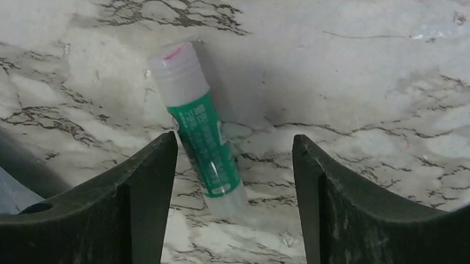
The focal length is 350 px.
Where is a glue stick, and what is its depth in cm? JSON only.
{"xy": [201, 135], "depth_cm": 14.8}
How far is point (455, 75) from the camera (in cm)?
15.6
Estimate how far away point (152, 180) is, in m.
0.115
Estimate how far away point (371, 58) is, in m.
0.153
